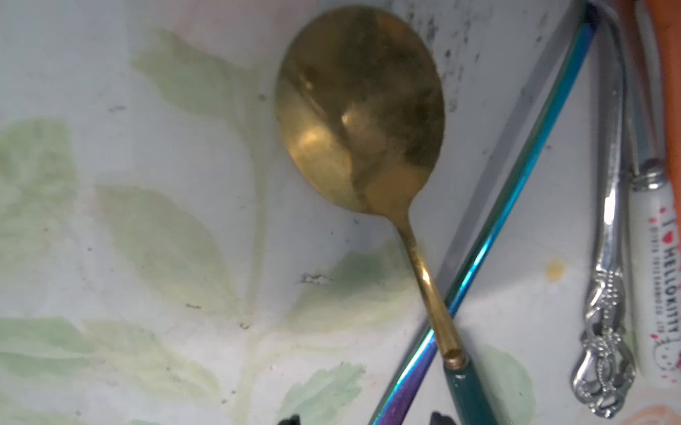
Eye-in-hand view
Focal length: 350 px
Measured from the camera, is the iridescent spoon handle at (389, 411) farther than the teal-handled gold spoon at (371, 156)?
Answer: Yes
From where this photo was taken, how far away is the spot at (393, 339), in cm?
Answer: The spot at (393, 339) sits about 11.9 cm away.
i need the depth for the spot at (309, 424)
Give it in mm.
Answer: 129 mm.
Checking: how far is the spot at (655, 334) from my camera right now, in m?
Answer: It's roughly 0.115 m from the lens.
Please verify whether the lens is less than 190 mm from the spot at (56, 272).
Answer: Yes
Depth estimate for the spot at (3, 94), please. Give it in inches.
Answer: The spot at (3, 94) sits about 3.6 in away.
